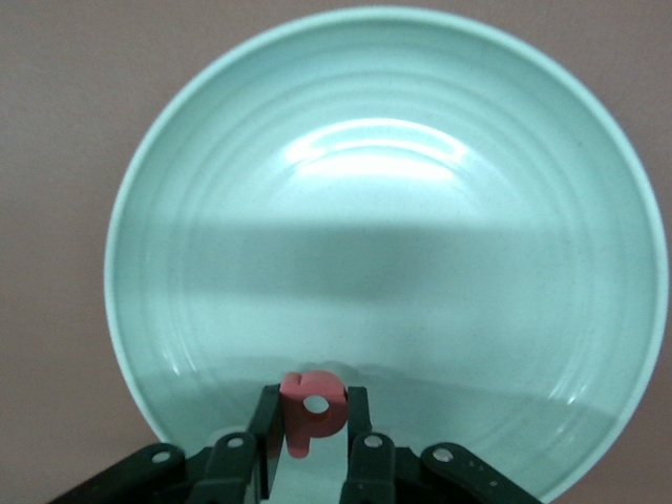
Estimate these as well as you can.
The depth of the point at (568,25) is 14.7 centimeters.
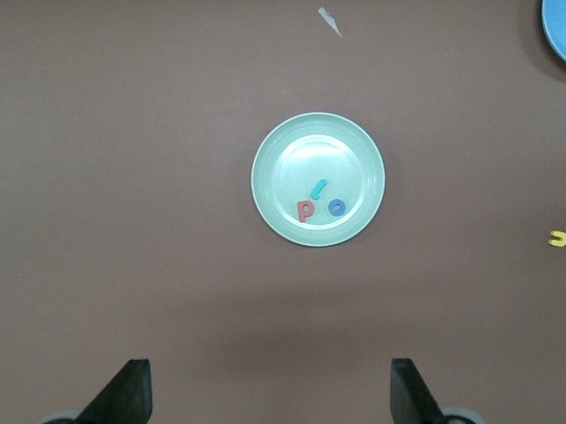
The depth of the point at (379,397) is 64.5 centimeters.
